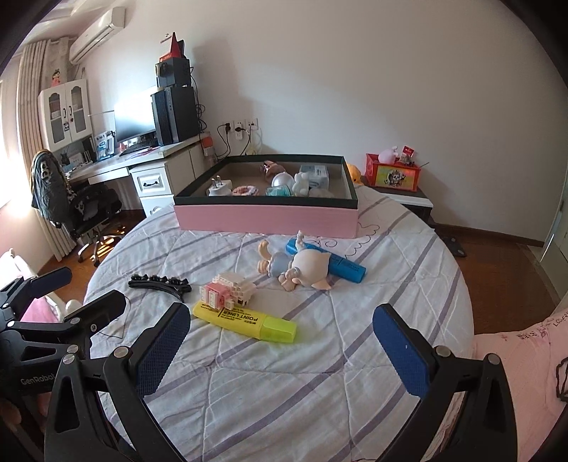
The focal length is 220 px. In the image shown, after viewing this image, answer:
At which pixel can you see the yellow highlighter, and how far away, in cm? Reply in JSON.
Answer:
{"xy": [245, 320], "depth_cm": 18.9}

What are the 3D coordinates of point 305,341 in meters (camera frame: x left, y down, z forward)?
(-0.022, 0.086, 0.179)

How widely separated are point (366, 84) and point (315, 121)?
43.9cm

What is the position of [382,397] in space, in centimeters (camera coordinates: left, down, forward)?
(-8.0, 12.0, 12.6)

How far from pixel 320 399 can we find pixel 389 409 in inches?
2.26

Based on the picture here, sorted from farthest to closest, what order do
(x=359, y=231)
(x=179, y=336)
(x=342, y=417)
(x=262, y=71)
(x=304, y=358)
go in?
(x=262, y=71)
(x=359, y=231)
(x=304, y=358)
(x=342, y=417)
(x=179, y=336)

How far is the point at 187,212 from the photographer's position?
32.5 cm

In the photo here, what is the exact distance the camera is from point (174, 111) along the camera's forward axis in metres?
1.015

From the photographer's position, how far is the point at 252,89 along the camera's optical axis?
3.833ft

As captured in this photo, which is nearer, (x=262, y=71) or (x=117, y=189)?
(x=262, y=71)

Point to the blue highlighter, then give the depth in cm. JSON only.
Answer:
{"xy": [337, 265], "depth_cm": 23.7}

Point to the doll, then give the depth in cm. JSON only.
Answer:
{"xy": [298, 268], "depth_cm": 21.7}

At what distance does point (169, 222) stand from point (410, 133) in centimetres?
150.9

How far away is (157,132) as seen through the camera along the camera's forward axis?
3.555ft

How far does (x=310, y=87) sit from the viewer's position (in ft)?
3.660

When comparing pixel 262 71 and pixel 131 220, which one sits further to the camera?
pixel 131 220

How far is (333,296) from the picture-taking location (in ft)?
0.719

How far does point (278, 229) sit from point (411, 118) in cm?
141.9

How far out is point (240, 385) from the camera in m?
0.146

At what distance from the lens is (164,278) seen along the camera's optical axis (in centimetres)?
24.1
